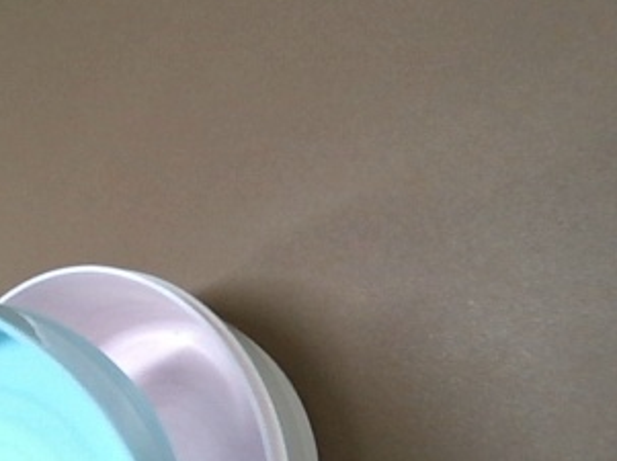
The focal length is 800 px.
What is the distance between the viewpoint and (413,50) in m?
0.247

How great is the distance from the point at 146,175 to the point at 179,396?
8.3cm

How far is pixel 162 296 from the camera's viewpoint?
0.233 m

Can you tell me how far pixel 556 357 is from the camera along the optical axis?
21.5cm

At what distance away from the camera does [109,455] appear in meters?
0.174

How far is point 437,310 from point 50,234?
0.490 ft

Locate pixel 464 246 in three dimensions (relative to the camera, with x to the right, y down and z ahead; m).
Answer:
(0.044, 0.005, 0.230)

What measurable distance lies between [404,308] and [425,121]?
56 millimetres

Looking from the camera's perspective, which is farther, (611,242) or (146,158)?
(146,158)

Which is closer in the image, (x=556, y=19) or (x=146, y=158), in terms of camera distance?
(x=556, y=19)

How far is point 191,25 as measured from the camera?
28.3 cm

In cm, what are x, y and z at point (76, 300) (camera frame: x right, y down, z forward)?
(-7.4, 2.2, 24.8)

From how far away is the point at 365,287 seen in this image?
24.0cm

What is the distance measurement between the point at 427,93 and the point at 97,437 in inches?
5.46

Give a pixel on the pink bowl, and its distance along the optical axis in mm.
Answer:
[187, 353], 241 mm

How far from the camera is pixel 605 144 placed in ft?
0.721

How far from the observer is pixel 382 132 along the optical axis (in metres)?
0.247
